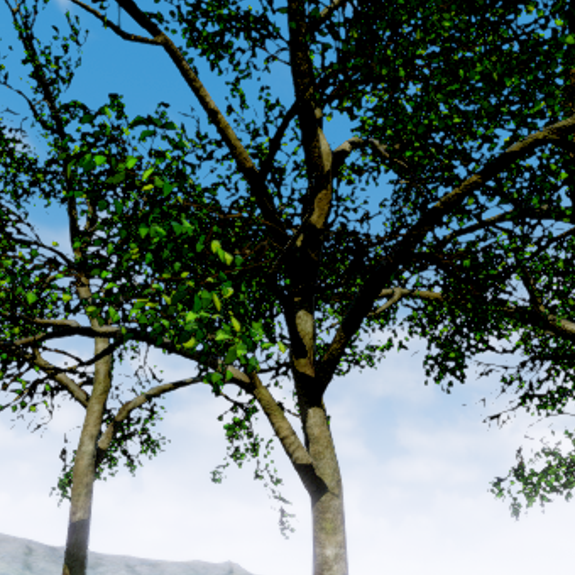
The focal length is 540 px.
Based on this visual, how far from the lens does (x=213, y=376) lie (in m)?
5.65

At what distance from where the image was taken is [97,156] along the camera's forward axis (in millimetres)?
5102

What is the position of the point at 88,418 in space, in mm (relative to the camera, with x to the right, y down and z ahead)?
(-8685, 5762, 22106)

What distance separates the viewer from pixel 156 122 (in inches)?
165

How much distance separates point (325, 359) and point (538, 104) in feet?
17.7

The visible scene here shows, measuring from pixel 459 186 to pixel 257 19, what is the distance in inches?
306

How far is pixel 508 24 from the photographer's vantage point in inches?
514

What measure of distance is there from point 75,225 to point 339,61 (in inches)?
798

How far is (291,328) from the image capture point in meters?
10.9

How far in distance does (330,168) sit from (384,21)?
4.43 metres

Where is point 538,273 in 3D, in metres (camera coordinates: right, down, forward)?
(5.69, -0.16, 13.26)

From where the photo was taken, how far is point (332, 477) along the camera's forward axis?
9.88 m

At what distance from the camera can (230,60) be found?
15.9 meters

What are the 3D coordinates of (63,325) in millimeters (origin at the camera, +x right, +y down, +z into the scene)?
(-5411, 982, 12503)

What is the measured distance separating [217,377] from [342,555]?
540 centimetres

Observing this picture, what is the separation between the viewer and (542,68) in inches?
317

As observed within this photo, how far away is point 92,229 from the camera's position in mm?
26992
